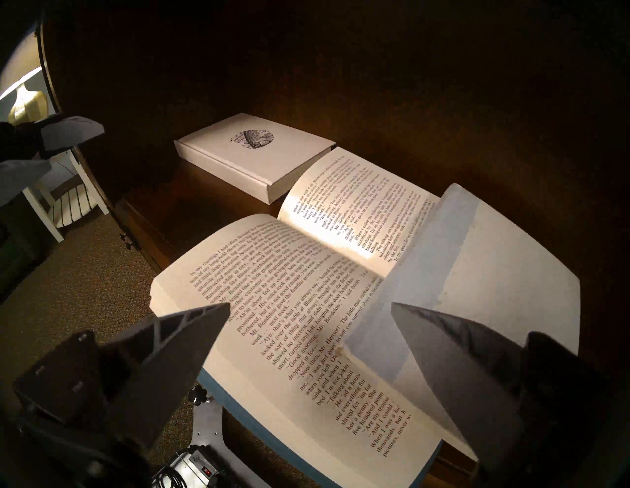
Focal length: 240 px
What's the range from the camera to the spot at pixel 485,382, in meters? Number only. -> 0.055
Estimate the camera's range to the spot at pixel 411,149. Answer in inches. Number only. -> 12.3
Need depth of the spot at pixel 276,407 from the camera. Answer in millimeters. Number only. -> 153
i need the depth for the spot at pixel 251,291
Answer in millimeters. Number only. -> 182
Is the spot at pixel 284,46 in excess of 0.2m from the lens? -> yes
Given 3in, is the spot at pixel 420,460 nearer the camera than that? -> no
